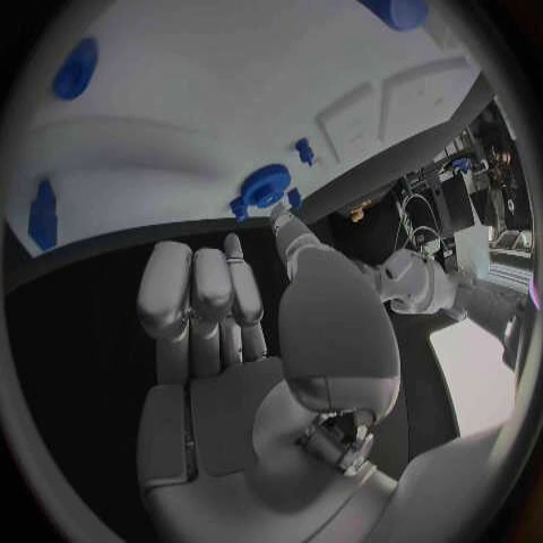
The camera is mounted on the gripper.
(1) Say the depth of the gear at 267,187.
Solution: 15.6 centimetres
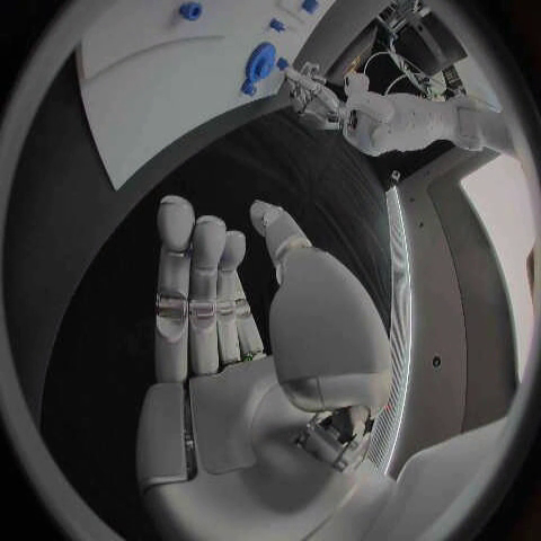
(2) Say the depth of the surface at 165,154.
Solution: 16.9 centimetres
